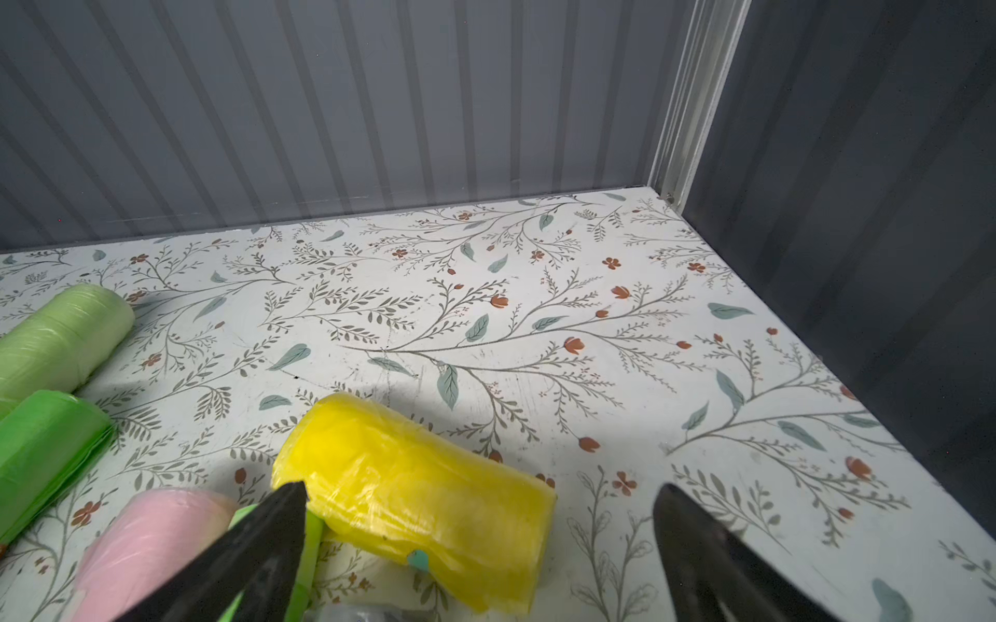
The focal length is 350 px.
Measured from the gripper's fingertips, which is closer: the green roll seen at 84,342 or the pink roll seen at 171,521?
The pink roll.
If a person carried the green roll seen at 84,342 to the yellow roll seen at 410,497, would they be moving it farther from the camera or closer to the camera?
Closer.
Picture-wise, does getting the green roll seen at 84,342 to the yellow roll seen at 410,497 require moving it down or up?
Down.
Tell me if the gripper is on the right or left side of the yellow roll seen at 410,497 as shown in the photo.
Right.
